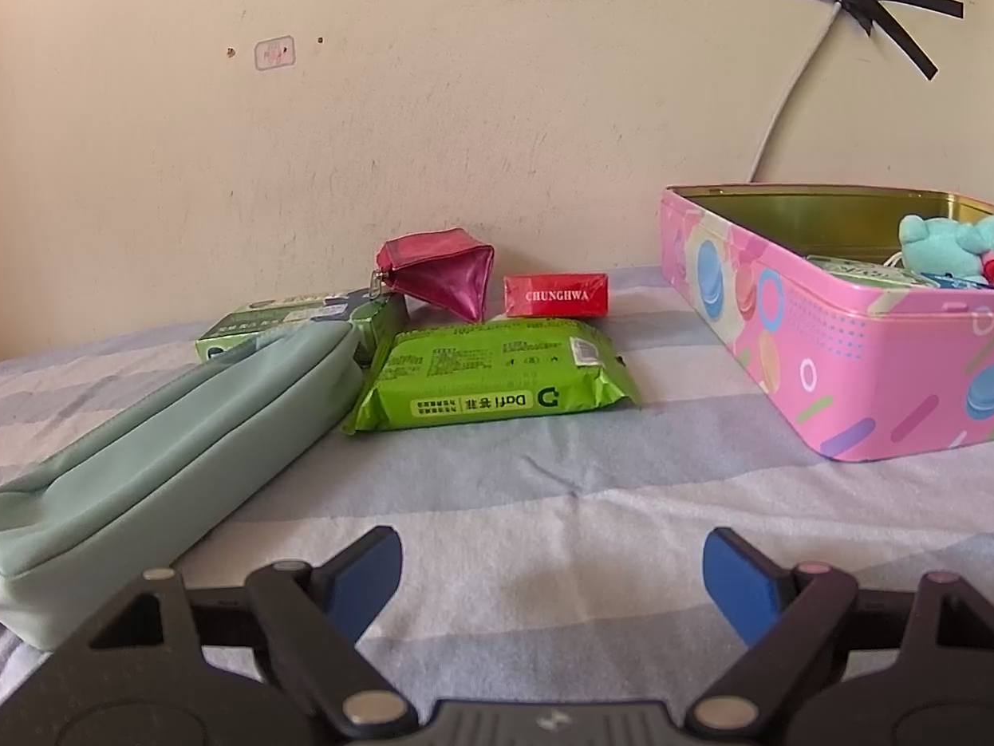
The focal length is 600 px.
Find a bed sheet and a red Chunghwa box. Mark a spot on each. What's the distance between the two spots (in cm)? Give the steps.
Bed sheet: pixel (565, 491), depth ~ 22.1 cm
Red Chunghwa box: pixel (557, 296), depth ~ 31.7 cm
Gap across the image ~ 9.0 cm
Depth gap = 31.7 - 22.1 = 9.6 cm
Straight-line distance = sqrt(gap across the image**2 + depth gap**2) = sqrt(9.0**2 + 9.6**2) = 13.2 cm
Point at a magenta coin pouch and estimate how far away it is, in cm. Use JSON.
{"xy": [437, 272], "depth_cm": 38.2}
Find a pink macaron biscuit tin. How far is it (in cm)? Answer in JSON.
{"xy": [915, 356], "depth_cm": 19.5}
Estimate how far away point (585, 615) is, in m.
0.166
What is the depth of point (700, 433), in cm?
24.9
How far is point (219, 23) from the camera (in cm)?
36.0
